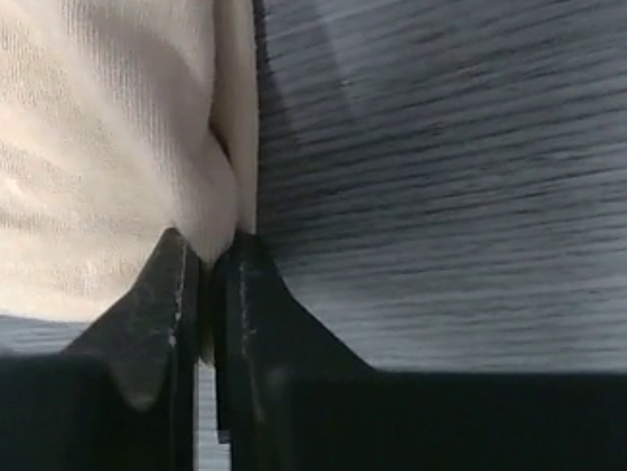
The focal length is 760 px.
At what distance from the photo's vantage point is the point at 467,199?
0.422 feet

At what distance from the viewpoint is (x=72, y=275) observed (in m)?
0.164

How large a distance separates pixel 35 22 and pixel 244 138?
0.046 m

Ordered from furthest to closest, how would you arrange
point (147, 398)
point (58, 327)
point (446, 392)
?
point (58, 327) > point (147, 398) > point (446, 392)

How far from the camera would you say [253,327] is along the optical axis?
9.5cm

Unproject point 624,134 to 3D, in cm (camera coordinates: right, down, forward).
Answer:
(4.5, -1.5, 11.3)

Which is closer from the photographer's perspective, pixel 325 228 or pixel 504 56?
pixel 504 56

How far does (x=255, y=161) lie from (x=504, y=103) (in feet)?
0.151

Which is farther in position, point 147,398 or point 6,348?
point 6,348

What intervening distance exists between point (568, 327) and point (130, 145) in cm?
8.1

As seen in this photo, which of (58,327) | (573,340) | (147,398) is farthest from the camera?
(58,327)

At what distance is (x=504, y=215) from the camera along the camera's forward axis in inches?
5.01

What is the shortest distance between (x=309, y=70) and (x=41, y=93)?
0.181 ft

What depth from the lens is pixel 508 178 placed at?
4.88 inches

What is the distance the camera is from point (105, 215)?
0.153m

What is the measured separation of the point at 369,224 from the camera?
13.9 cm

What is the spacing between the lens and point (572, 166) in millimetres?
119

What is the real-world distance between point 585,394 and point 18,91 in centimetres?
13.6

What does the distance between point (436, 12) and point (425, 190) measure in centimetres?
3.0

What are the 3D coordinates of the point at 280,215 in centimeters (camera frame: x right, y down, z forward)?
(-0.7, -0.4, 14.7)

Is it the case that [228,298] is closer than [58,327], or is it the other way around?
[228,298]

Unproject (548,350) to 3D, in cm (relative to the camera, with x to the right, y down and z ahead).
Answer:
(3.9, 1.9, 13.5)

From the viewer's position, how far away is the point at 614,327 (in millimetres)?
128
